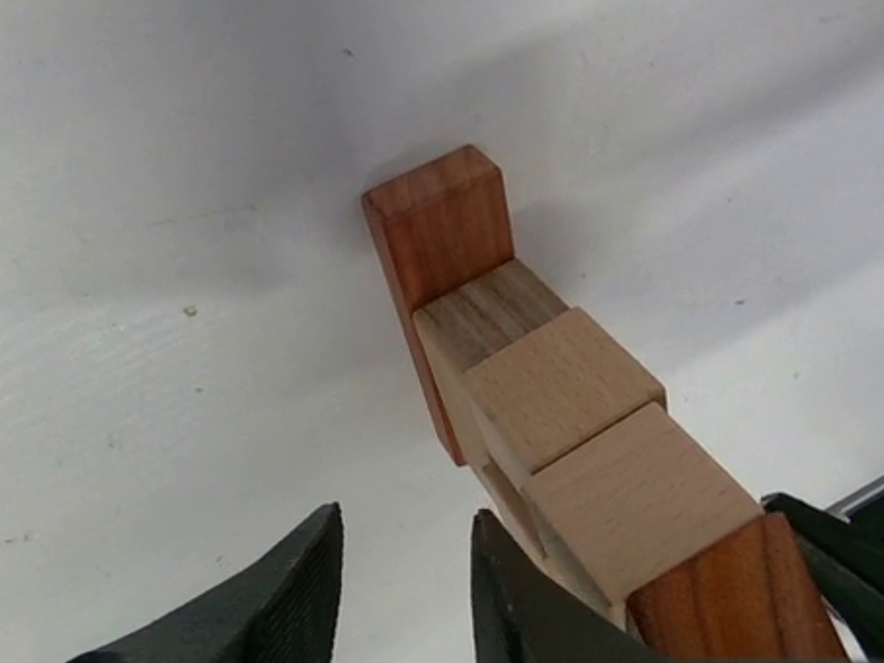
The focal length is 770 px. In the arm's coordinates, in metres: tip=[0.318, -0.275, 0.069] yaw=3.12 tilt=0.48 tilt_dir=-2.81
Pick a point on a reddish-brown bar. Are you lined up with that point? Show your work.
Reddish-brown bar: pixel (440, 229)
Spot straight below the gripper: (301, 348)
Offset right in the picture ≈ 0.031 m
Offset up in the picture ≈ 0.033 m
Picture right, in the arm's axes = (cos(yaw), sin(yaw)) = (cos(3.12), sin(3.12)) = (-1.000, 0.022)
Picture up, in the arm's axes = (-sin(yaw), cos(yaw)) = (-0.022, -1.000)
Move = offset right · picture right + offset up · picture up = 0.031 · (-1.000, 0.022) + 0.033 · (-0.022, -1.000) = (-0.032, -0.032) m
Target = tip + move = (0.318, -0.275) + (-0.032, -0.032) = (0.286, -0.307) m
Distance to move = √((-0.032)² + (-0.032)²) = 0.045 m
Lined up (within 0.02 m)? 0.045 ≥ 0.02, so no
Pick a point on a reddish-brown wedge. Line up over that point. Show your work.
Reddish-brown wedge: pixel (728, 601)
Spot straight below the gripper: (301, 348)
Offset right in the picture ≈ 0.036 m
Offset up in the picture ≈ 0.013 m (as if seen from straight overhead; perspective puts the point's pixel below the landing spot)
Picture right, in the arm's axes = (cos(yaw), sin(yaw)) = (cos(3.12), sin(3.12)) = (-1.000, 0.022)
Picture up, in the arm's axes = (-sin(yaw), cos(yaw)) = (-0.022, -1.000)
Move = offset right · picture right + offset up · picture up = 0.036 · (-1.000, 0.022) + 0.013 · (-0.022, -1.000) = (-0.036, -0.012) m
Target = tip + move = (0.318, -0.275) + (-0.036, -0.012) = (0.282, -0.287) m
Distance to move = √((-0.036)² + (-0.012)²) = 0.038 m
Lined up already (within 0.02 m)? 0.038 ≥ 0.02, so no
